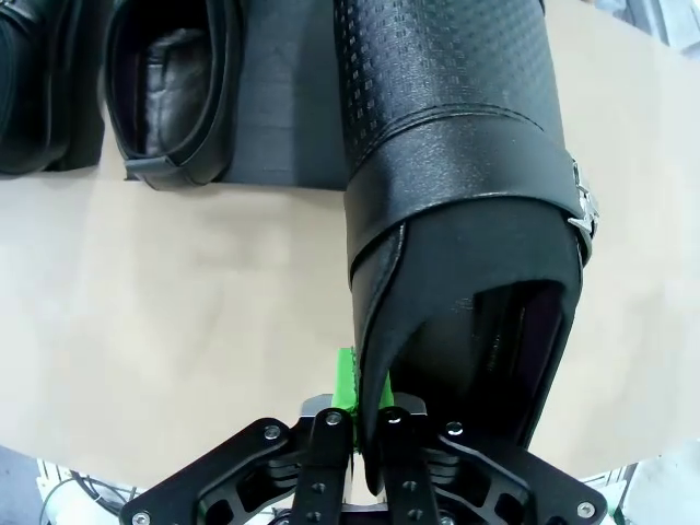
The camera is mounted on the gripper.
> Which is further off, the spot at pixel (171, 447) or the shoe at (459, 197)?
the spot at pixel (171, 447)
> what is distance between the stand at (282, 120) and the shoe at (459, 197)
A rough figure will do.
8 inches
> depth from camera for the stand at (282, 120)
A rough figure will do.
10 inches
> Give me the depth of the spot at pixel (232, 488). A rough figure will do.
3 inches
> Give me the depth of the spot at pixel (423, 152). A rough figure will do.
4 inches
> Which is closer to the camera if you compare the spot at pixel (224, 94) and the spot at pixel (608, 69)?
the spot at pixel (224, 94)
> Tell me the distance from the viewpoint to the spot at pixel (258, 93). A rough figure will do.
10 inches
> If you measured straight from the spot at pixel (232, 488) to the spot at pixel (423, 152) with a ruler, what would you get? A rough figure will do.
4 inches
